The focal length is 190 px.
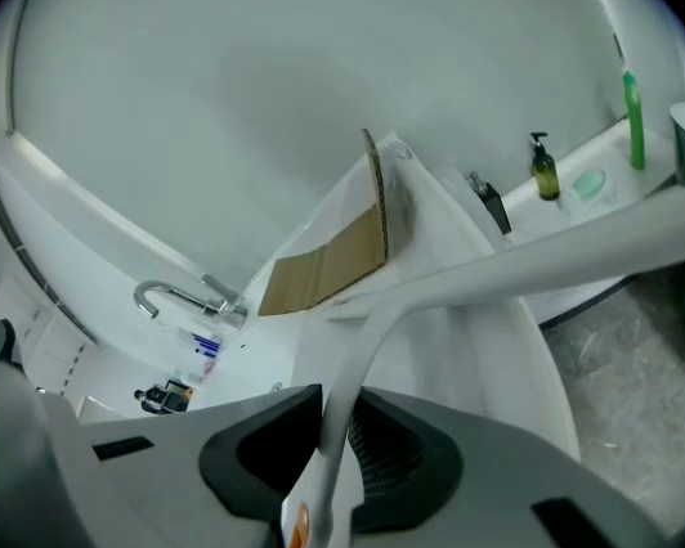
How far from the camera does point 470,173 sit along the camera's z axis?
15.78 inches

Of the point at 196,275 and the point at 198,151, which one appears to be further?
the point at 196,275

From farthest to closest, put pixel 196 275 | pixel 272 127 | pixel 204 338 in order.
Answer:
pixel 196 275 → pixel 204 338 → pixel 272 127

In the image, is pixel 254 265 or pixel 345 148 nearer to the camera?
pixel 345 148

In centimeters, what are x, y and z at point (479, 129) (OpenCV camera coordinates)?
(29.9, -31.9, 32.4)

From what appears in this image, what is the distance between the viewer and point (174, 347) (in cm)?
82.4

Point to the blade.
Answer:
(538, 257)

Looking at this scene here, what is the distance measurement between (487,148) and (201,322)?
102.2cm

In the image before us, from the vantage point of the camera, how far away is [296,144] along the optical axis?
38.1cm

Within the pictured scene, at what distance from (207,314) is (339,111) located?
544mm

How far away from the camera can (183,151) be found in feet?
1.213

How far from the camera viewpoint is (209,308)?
411mm

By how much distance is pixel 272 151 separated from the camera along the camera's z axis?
390 mm

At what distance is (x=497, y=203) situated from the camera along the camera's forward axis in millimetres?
409

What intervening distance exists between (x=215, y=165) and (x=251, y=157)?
0.106 metres

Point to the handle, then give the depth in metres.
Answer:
(339, 405), 0.085 metres

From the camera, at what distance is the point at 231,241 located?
57.8cm

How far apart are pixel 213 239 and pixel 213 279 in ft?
0.856

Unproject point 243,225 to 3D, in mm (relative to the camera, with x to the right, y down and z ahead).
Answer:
(-293, -148, 538)
